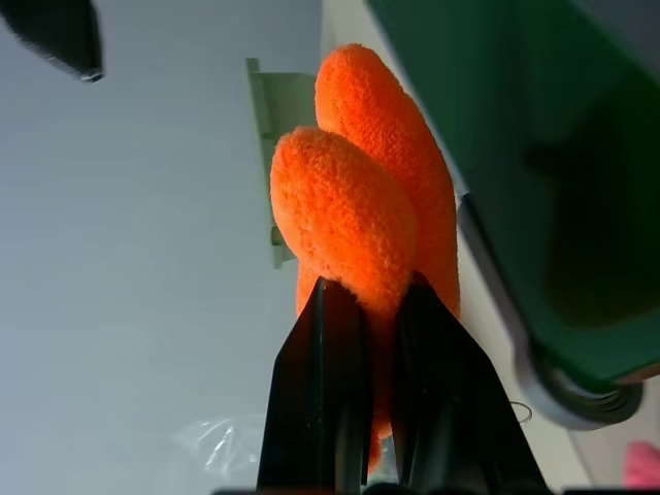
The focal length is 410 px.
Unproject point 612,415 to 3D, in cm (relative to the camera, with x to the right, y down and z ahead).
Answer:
(9.9, 5.8, 14.0)

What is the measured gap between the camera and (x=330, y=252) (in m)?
0.070

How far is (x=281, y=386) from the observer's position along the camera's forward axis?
0.203 ft

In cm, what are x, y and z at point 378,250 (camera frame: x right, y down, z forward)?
(0.8, 0.0, 6.7)

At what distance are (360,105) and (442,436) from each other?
0.241 ft

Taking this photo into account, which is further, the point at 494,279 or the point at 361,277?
the point at 494,279

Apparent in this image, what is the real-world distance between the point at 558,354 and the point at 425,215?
89mm

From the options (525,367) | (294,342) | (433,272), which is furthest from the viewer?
(525,367)

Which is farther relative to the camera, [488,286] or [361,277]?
[488,286]

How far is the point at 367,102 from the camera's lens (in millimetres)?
97

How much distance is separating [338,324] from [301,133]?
0.115 feet

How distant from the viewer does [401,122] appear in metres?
0.098

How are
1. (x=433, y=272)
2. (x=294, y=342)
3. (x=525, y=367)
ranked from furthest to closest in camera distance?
1. (x=525, y=367)
2. (x=433, y=272)
3. (x=294, y=342)

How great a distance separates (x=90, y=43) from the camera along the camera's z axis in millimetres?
159

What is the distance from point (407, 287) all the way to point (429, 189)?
0.116 feet

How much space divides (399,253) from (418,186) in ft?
0.109

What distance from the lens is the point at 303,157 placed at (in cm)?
7.0

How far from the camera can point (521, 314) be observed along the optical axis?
0.507ft

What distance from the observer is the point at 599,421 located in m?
0.138

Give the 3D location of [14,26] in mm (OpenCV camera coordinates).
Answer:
(-120, -85, 152)

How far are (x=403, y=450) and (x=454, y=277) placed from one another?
4.3 cm

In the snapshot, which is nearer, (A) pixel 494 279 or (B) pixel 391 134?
(B) pixel 391 134

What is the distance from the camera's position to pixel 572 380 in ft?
0.459
